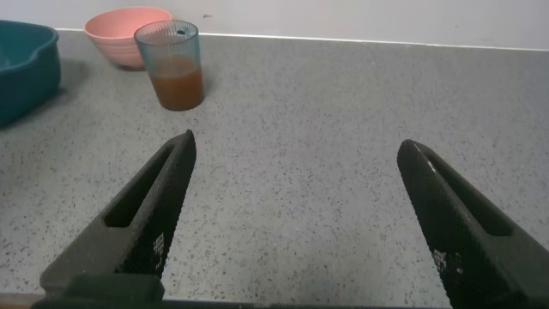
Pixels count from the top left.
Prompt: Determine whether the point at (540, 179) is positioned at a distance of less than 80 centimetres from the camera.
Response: Yes.

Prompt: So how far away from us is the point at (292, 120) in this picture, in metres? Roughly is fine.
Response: 0.42 metres.

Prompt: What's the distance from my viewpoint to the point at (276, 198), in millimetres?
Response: 320 millimetres.

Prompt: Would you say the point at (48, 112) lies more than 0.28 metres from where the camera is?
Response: Yes.

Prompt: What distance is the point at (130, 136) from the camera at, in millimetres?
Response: 388 millimetres.

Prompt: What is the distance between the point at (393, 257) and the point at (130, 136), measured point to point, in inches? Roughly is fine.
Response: 14 inches.

